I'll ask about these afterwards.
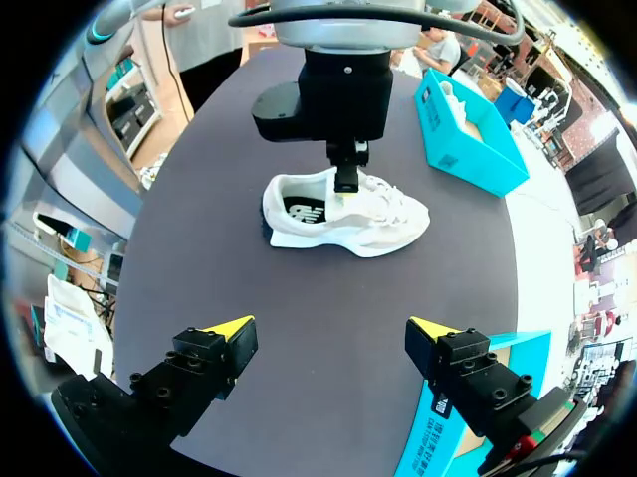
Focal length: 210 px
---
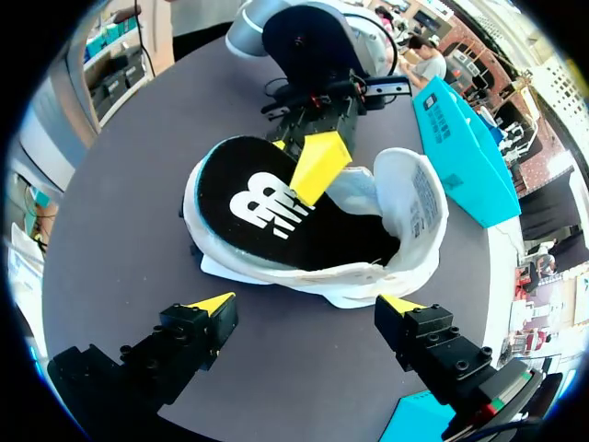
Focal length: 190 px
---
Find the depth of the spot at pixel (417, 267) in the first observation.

I'd say 37.6 centimeters.

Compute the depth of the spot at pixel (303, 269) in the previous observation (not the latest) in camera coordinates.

The camera is 34.1 centimeters from the spot at pixel (303, 269) in the previous observation (not the latest).

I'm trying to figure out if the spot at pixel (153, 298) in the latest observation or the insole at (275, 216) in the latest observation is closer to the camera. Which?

The insole at (275, 216) in the latest observation sits closer.

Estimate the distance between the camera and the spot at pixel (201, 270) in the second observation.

Roughly 17.8 centimeters from the viewpoint.

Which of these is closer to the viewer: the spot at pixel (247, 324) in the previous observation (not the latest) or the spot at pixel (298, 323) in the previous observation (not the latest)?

That would be the spot at pixel (247, 324) in the previous observation (not the latest).

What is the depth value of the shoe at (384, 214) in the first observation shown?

It's about 30.9 centimeters away.

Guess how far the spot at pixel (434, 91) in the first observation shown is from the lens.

Looks like 42.4 centimeters.

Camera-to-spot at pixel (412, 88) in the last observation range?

I'd say 54.0 centimeters.

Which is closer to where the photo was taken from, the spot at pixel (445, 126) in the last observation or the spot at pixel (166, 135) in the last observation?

The nearer one is the spot at pixel (166, 135) in the last observation.

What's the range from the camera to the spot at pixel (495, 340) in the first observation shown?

Close to 35.1 centimeters.

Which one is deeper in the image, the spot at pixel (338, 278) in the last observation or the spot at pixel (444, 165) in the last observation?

The farther one is the spot at pixel (444, 165) in the last observation.

